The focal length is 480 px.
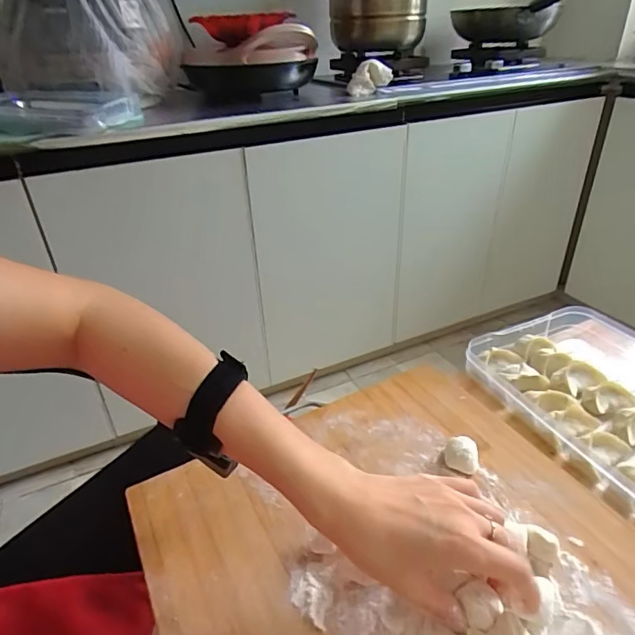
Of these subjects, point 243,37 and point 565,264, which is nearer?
point 243,37

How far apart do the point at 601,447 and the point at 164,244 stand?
915 millimetres

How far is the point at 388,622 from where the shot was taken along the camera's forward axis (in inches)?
12.55

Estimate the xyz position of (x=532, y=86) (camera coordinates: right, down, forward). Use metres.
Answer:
(0.589, -0.633, 1.306)

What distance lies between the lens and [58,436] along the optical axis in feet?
3.697

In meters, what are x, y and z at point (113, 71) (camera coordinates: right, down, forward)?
(-0.433, -0.521, 1.012)

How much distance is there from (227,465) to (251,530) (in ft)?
0.216

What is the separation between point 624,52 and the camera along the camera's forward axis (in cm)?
162.2

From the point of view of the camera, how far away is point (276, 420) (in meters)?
0.323

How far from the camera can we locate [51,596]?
0.433 meters

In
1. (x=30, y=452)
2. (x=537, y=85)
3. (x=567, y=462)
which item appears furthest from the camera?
(x=537, y=85)

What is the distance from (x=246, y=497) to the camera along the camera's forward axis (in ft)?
1.355

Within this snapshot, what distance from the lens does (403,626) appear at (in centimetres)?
31.6

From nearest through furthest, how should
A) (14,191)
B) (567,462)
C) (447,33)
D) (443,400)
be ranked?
(567,462) → (443,400) → (14,191) → (447,33)

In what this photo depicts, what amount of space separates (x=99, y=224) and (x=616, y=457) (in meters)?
0.991

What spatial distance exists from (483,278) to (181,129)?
1219 mm

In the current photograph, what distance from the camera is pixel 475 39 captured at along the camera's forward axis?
157.8cm

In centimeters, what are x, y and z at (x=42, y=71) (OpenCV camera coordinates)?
(-59.6, -53.2, 103.2)

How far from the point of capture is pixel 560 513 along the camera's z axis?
0.385 m

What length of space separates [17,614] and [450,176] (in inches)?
53.99

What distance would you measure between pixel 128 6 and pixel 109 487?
100.6 centimetres

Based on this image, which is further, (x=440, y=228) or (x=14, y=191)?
(x=440, y=228)

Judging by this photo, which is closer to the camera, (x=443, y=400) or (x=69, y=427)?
(x=443, y=400)
